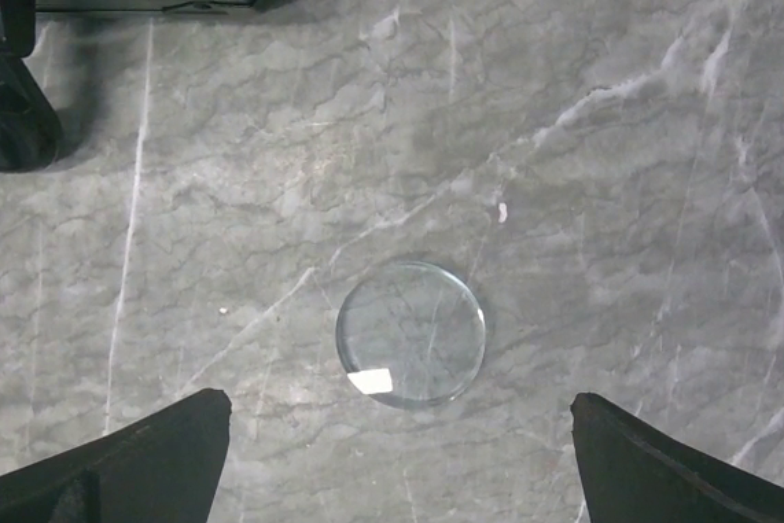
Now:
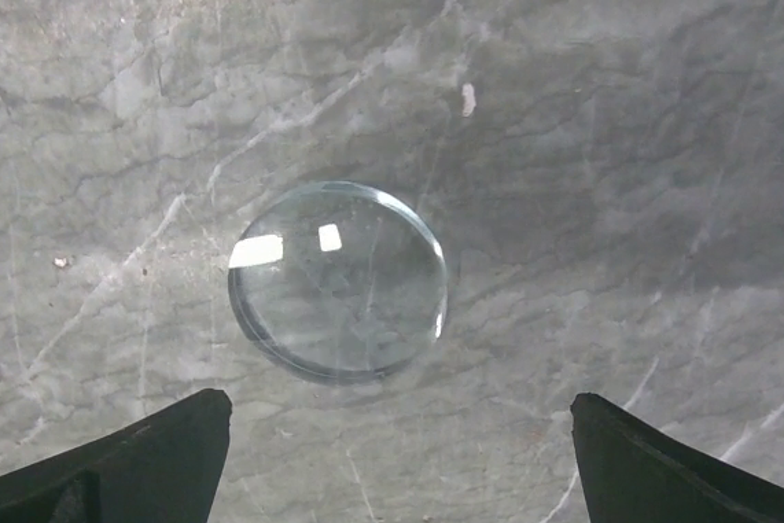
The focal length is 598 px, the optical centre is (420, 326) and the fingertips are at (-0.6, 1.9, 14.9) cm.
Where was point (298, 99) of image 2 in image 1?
[395, 209]
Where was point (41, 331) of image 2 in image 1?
[198, 360]
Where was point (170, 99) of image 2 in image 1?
[315, 206]
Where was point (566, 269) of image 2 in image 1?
[569, 329]
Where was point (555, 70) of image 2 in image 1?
[557, 196]
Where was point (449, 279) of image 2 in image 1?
[487, 333]
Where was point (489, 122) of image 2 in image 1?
[515, 227]
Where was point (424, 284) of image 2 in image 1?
[469, 335]
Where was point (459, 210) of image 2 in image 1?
[495, 284]
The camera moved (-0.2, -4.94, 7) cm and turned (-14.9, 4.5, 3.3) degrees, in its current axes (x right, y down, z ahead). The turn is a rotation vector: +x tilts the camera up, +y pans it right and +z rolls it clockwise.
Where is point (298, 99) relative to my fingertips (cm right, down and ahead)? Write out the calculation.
Match in image 1: (395, 209)
Lens distortion: small
Without the rotation = (395, 209) rotated by (14.9, -4.5, -3.3) degrees = (331, 36)
Disparity in y = 36 - 99 = -63 px
Pixels from centre = 36 - 326 = -290 px
Depth = (focal length · move down - pixels from centre · move ahead) / disparity = (598 · (-4.94) - (-290) · 7) / (-63) = (-2954.12 - (-2030)) / (-63) = -924.12 / (-63) = 14.7 cm
Right of the camera = (x - centre x) · depth / focal length = (298 - 420) · 14.7 / 598 = -3.0 cm
Down from the camera = (y - centre y) · depth / focal length = (99 - 326) · 14.7 / 598 = -5.6 cm
Offset = (right, down, depth) - fingertips = (-3.0, -5.6, 14.7) - (-0.6, 1.9, 14.9) = (-2.4, -7.5, -0.2) cm
If I closed now, would that point be between the fingertips? no
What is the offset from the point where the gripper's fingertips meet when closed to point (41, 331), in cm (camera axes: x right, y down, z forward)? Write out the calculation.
Match in image 1: (198, 360)
Lens distortion: small
Without the rotation = (198, 360) rotated by (14.9, -4.5, -3.3) degrees = (136, 216)
Disparity in y = 216 - 331 = -115 px
Pixels from centre = 216 - 326 = -110 px
Depth = (focal length · move down - pixels from centre · move ahead) / disparity = (598 · (-4.94) - (-110) · 7) / (-115) = (-2954.12 - (-770)) / (-115) = -2184.12 / (-115) = 19.0 cm
Right of the camera ≈ -12.2 cm
Down from the camera ≈ 0.2 cm
Offset = (right, down, depth) - fingertips = (-12.2, 0.2, 19.0) - (-0.6, 1.9, 14.9) = (-11.6, -1.7, 4.1) cm
If I closed now, would that point be between the fingertips? no
